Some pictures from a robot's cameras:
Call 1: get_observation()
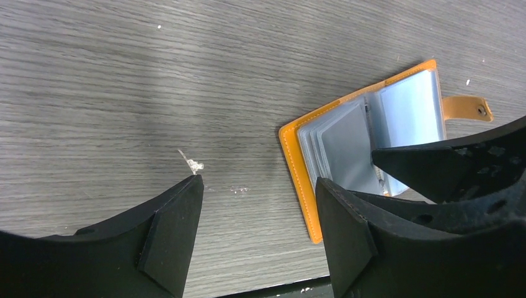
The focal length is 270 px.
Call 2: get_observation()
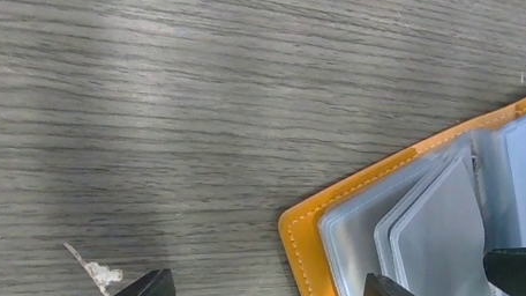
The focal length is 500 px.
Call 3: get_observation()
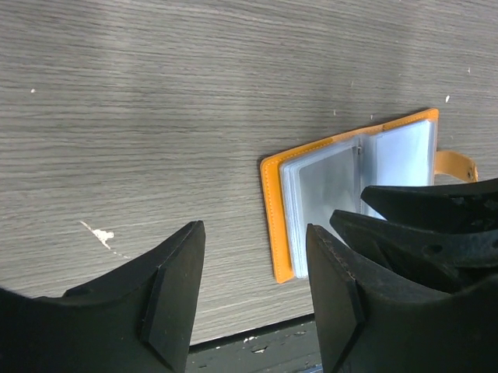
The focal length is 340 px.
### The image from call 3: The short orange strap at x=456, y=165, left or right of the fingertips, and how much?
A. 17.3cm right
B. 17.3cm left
A.

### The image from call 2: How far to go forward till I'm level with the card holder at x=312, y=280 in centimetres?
1.4cm

